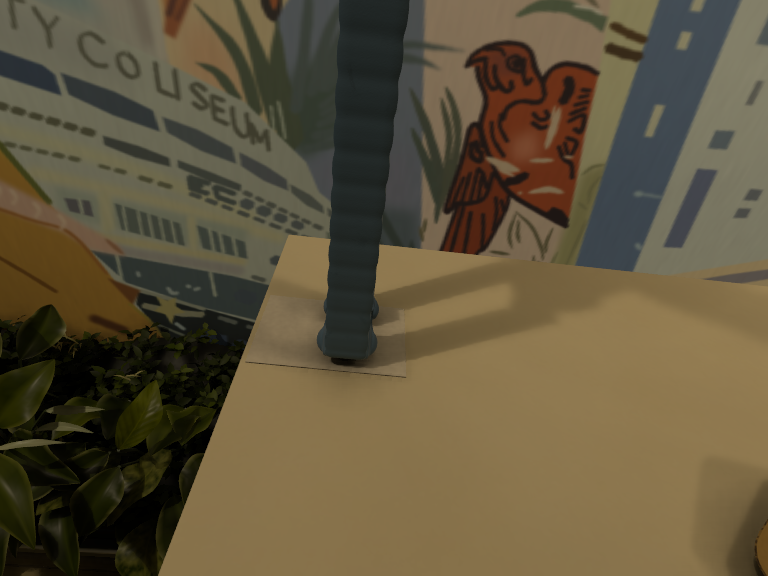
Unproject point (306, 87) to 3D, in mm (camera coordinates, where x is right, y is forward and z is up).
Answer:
(-124, 717, 321)

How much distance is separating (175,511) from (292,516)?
2.265 feet

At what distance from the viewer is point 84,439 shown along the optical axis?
0.933 meters

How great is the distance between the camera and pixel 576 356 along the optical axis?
41.2 cm

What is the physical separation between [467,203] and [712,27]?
436 mm

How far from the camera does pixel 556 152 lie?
2.537 feet

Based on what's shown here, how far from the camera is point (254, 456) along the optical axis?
0.962 ft

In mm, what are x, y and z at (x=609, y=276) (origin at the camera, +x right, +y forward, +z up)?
(271, 539, 14)

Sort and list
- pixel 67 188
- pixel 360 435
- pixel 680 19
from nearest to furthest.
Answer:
pixel 360 435 → pixel 680 19 → pixel 67 188

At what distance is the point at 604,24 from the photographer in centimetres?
66.2

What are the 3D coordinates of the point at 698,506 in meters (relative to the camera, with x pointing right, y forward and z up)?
(0.212, 0.302, -0.147)

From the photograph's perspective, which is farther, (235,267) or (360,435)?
(235,267)

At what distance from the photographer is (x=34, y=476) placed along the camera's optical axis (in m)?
0.688

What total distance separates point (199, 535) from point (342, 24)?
281 millimetres

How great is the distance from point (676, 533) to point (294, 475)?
9.66 inches

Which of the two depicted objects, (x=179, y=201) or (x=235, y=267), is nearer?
(x=179, y=201)

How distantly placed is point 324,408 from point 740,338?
17.24 inches

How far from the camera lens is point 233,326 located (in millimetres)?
1011

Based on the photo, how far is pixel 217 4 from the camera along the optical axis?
25.72 inches

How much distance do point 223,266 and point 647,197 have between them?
32.48 inches

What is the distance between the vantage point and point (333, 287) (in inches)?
12.38

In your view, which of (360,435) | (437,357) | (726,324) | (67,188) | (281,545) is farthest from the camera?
(67,188)

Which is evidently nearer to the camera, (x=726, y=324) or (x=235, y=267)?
(x=726, y=324)
